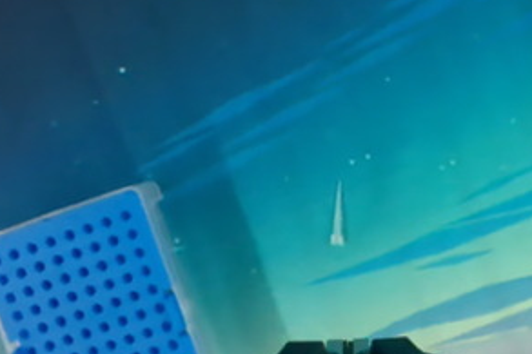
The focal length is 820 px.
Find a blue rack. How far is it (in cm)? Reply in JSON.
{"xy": [73, 271], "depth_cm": 37.5}
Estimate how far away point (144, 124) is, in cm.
40.5
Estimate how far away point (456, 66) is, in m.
0.40
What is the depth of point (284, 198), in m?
0.41
